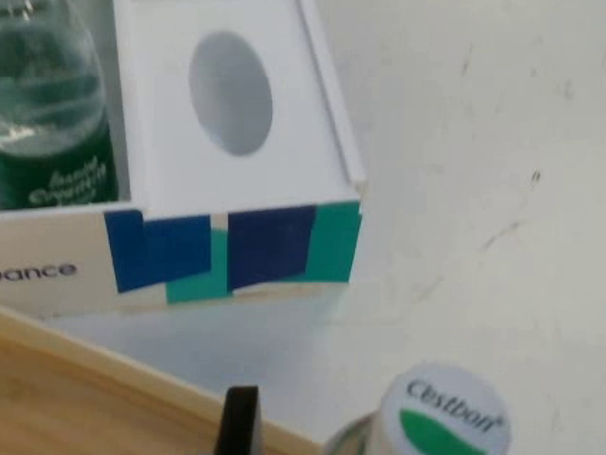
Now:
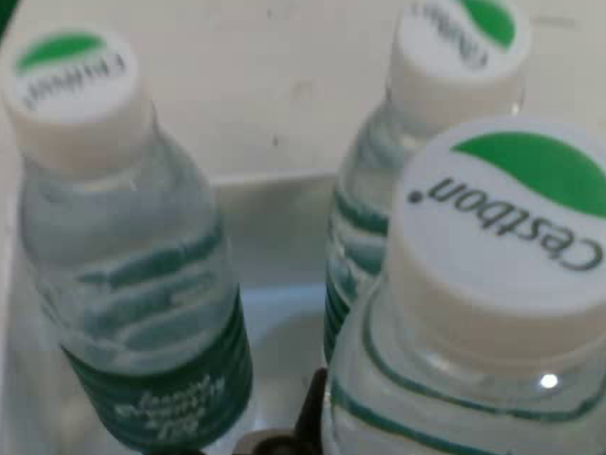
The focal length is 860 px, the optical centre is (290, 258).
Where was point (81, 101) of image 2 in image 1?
out of view
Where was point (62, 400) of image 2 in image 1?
out of view
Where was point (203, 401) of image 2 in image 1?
out of view
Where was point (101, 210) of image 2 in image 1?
out of view
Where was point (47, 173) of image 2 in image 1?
out of view
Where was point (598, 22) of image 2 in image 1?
out of view
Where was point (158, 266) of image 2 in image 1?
out of view
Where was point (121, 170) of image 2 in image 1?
out of view
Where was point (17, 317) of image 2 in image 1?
out of view
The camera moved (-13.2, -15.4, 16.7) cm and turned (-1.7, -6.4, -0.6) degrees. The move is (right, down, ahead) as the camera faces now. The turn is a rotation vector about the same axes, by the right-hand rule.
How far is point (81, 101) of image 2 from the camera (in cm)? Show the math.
Match in image 1: out of view, so can't triangulate
Estimated depth ≈ 18.6 cm
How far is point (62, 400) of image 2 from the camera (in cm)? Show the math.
Match in image 1: out of view, so can't triangulate
Estimated depth ≈ 35.4 cm
